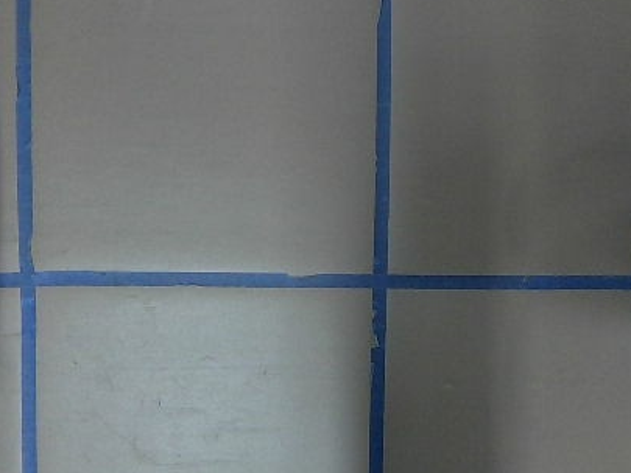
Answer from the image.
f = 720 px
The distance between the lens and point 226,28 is 496 millimeters.
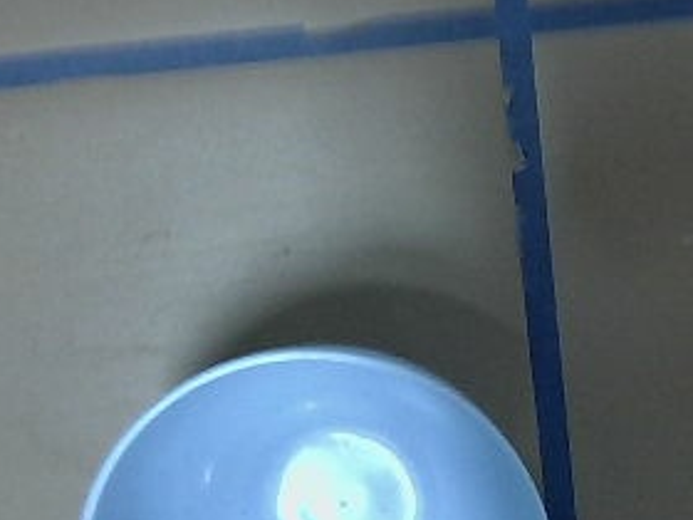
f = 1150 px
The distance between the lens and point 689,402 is 364 millimeters.
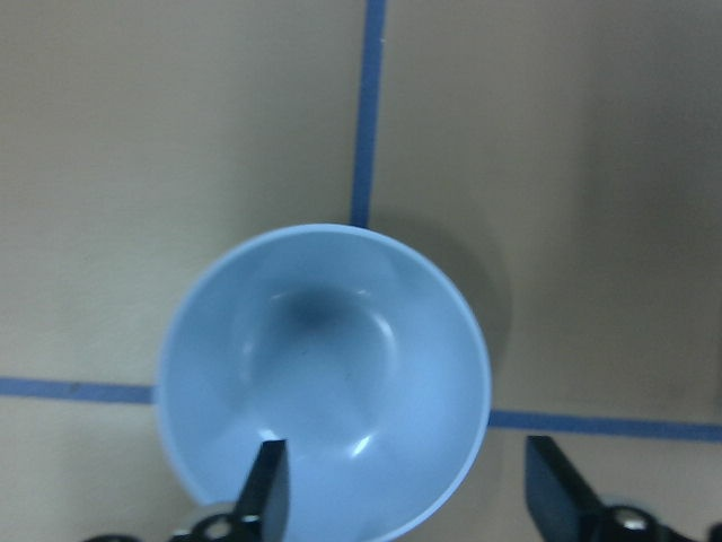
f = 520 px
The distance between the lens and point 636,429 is 278 millimeters.
